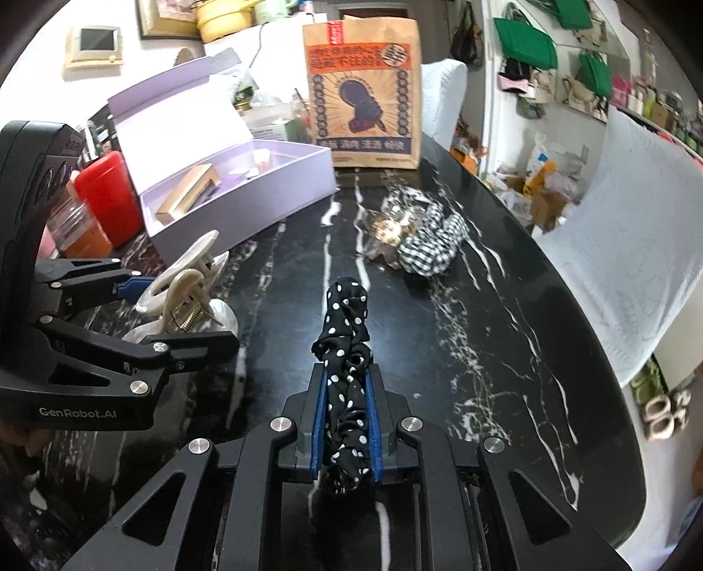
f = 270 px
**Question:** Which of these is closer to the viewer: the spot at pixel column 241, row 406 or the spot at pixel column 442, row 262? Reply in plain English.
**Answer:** Closer: the spot at pixel column 241, row 406

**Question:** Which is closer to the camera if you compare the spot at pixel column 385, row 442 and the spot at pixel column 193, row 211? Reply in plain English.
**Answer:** The spot at pixel column 385, row 442 is closest.

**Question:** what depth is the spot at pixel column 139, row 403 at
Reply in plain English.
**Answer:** Depth: 69 millimetres.

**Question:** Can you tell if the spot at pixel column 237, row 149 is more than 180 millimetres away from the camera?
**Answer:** Yes

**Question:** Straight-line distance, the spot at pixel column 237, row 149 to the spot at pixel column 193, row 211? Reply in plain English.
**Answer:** Around 255 millimetres.

